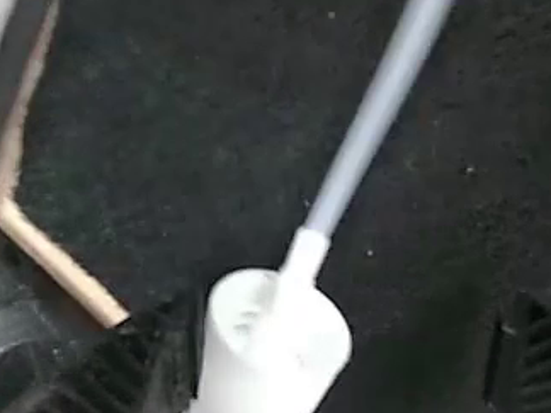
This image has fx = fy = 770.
Relative to the camera, pixel (16, 99) sits at a depth of 11.3 cm.
Relative to the camera, pixel (55, 162) sits at a depth of 11.9 cm.
Relative to the camera, pixel (167, 201) sits at a depth of 12.4 cm.
Relative to the camera, pixel (124, 333) sits at a depth of 11.5 cm.
